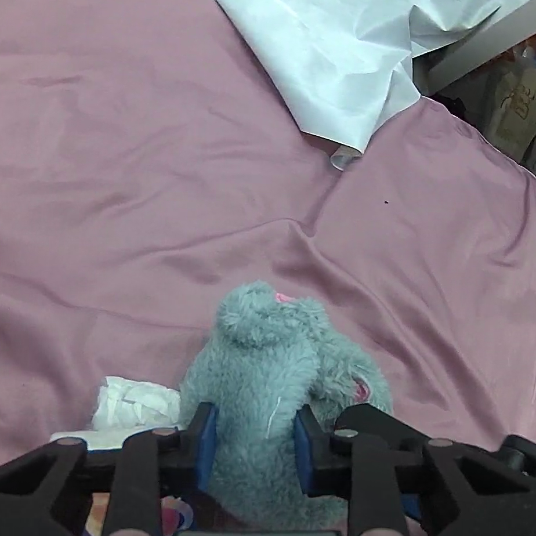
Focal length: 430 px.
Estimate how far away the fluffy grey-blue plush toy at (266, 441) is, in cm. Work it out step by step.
Real size: about 8.3 cm
Endpoints: (234, 515), (324, 310)
Size in pixels = sqrt((324 - 234)^2 + (515 - 310)^2) = 224 px
Depth = focal length * real size / size in pixels = 430 * 8.3 / 224 = 15.9 cm
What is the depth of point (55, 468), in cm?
7.9
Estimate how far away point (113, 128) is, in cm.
23.9
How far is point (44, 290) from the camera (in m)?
0.18
